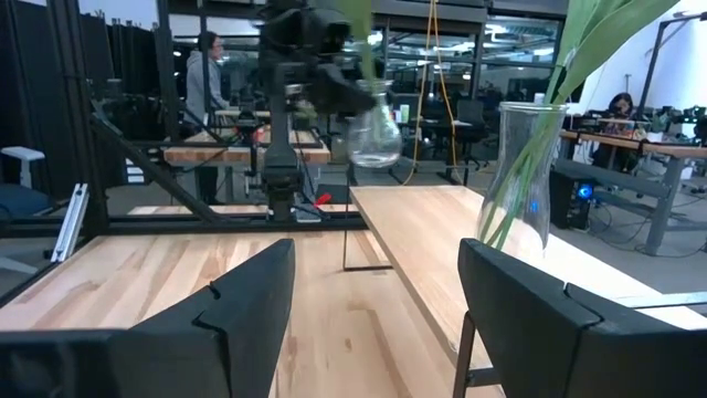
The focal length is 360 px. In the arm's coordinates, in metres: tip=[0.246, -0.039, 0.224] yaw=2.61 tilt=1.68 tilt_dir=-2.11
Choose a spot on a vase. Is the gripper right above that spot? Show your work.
Vase: pixel (514, 220)
Where the gripper would land: below the picture
Gap right in the picture ≈ 0.110 m
Gap up in the picture ≈ 0.149 m
Picture right, in the arm's axes = (cos(yaw), sin(yaw)) = (cos(2.61), sin(2.61)) = (-0.862, 0.507)
Picture up, in the arm's axes = (-sin(yaw), cos(yaw)) = (-0.507, -0.862)
Move = gap right × picture right + gap up × picture up = 0.110 × (-0.862, 0.507) + 0.149 × (-0.507, -0.862) = (-0.170, -0.073) m
New position = tip + move = (0.246, -0.039) + (-0.170, -0.073) = (0.076, -0.112) m
Length of the move = √((-0.170)² + (-0.073)²) = 0.185 m
Lined up (within 0.02 m)? 0.185 ≥ 0.02, so no
